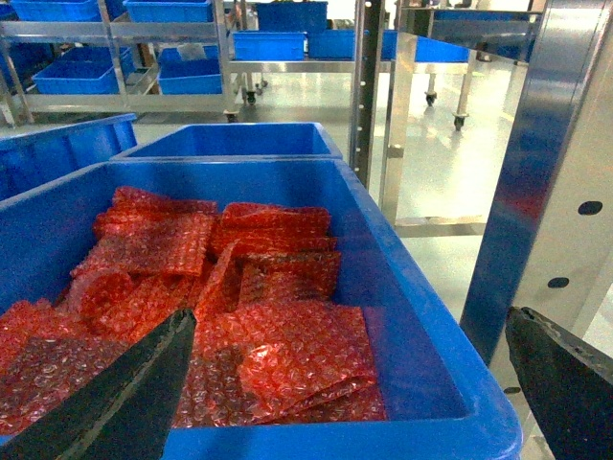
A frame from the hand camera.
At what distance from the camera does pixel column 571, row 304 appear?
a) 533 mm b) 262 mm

b

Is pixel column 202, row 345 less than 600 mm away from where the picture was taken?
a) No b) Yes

b

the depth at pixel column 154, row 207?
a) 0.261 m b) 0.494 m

b

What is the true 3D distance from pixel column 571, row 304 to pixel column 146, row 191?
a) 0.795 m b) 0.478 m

b

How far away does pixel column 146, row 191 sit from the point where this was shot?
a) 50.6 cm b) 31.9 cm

a

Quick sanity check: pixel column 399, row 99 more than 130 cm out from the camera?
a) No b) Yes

a

